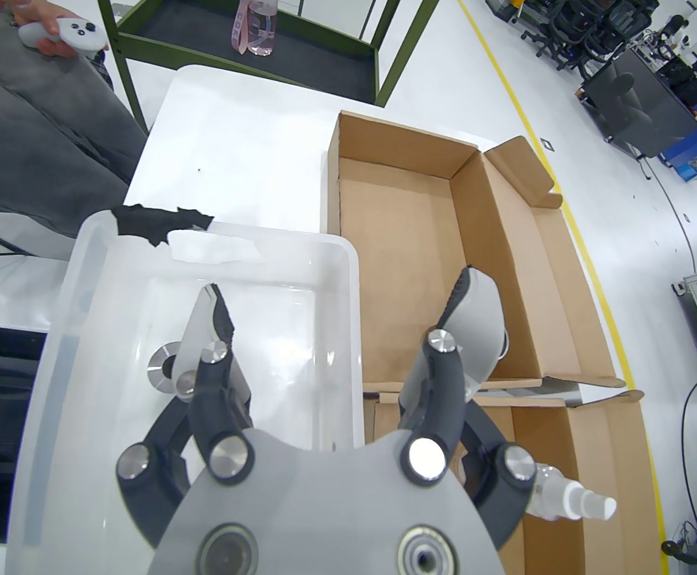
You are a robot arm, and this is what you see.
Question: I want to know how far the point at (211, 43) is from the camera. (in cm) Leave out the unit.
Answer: 62.2

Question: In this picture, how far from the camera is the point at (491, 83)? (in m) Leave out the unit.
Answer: 2.011

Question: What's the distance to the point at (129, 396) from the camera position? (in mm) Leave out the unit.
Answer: 217

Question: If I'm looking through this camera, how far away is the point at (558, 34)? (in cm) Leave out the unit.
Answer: 254.0

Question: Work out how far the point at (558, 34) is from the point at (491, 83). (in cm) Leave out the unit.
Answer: 170.6

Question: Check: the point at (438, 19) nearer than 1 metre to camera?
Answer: no

